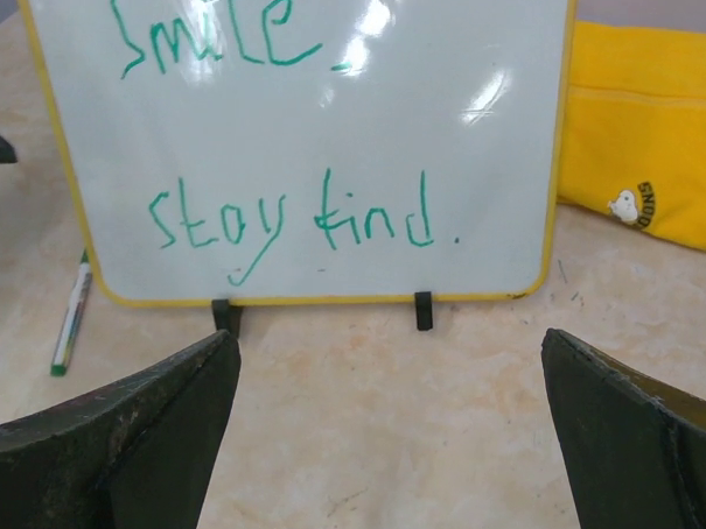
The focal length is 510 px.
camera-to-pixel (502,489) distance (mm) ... 343
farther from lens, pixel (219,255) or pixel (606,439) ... pixel (219,255)
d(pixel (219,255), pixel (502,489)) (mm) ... 266
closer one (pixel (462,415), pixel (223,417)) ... pixel (223,417)
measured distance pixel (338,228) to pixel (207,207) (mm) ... 96
